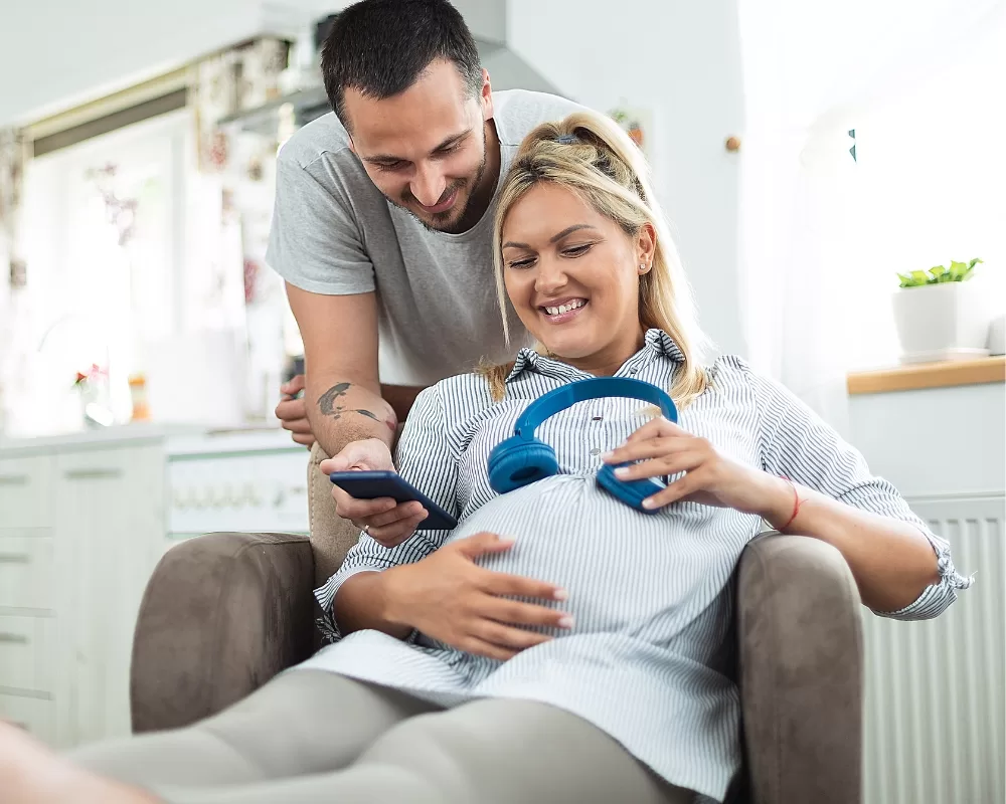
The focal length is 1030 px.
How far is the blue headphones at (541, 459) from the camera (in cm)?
113.3
